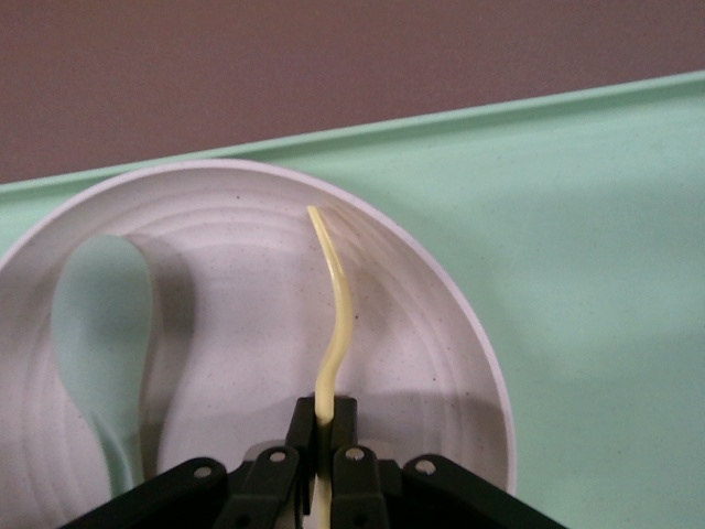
### am i right that the point at (186, 468) is further from camera than the point at (332, 263)
No

### Measure the fork at pixel (343, 320) to the point at (525, 169), straight line. Use metres. Leave out the unit.
0.086

### What depth does the camera see the fork at pixel (343, 320) at? Use metres. Leave out the unit.
0.150

### Can you estimate how far the point at (52, 371) is from the point at (114, 287)? Use metres. Leave out the unit.
0.046

### Guess how far the point at (631, 40) is from the lens. Use metres. Leave out the unit.
0.155

### How far off is the point at (114, 287) from whoever took this picture? Use metres. Leave out the unit.
0.144

### Does the point at (52, 371) fall at a range of less than 0.4 metres from the camera?
Yes

### From the camera, how far is the point at (525, 169)? Use metres. Leave out the unit.
0.155

